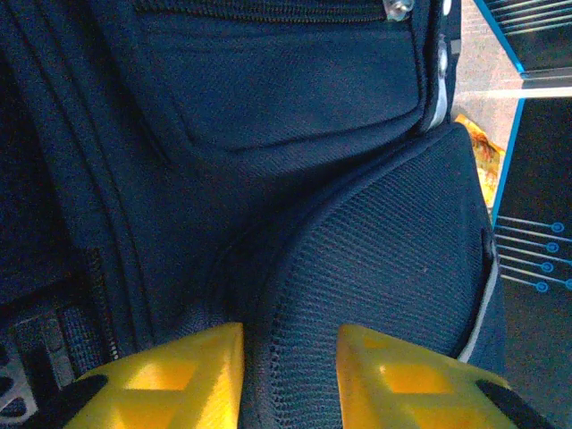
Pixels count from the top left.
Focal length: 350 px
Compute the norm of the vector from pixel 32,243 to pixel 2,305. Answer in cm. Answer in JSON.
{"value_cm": 1.6}
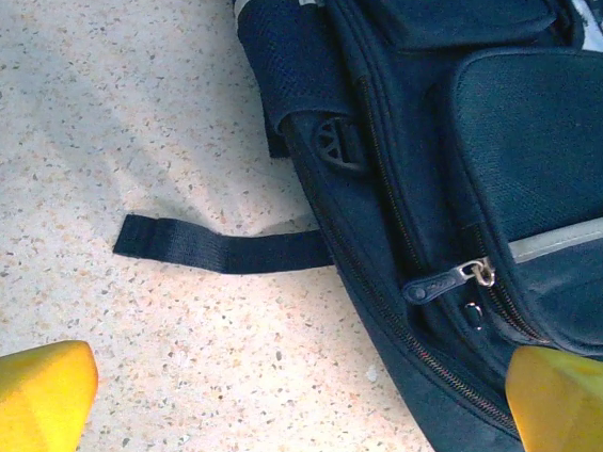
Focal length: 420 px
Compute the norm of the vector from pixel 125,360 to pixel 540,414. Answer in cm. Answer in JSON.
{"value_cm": 21.2}
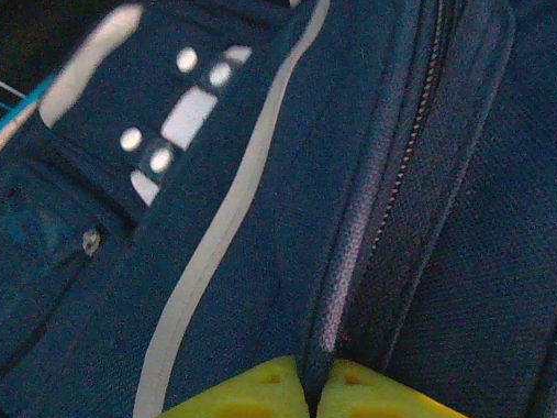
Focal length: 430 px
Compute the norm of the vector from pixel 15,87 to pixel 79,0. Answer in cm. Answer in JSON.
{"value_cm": 10.3}
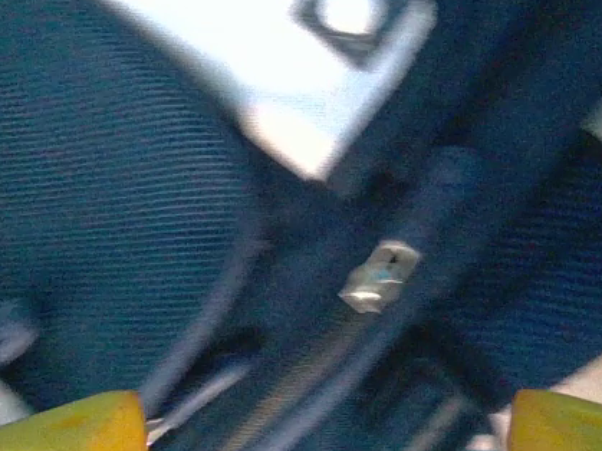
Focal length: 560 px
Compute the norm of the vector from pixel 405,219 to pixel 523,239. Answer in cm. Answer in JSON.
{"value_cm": 3.2}
